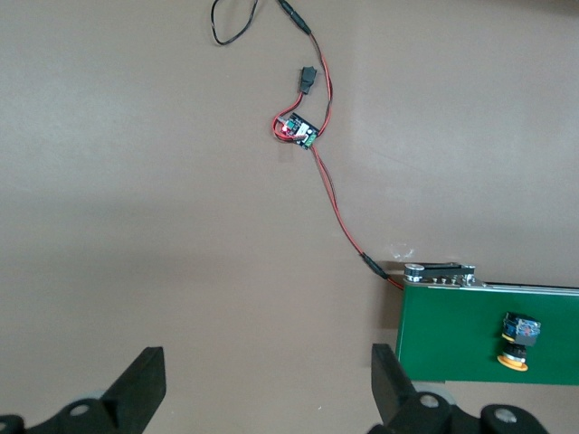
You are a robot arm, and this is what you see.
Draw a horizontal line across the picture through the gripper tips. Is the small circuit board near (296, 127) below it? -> No.
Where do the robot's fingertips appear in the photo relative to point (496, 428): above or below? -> Above.
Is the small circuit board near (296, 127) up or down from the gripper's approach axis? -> Up.
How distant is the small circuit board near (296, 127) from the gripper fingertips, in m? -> Approx. 0.415 m.
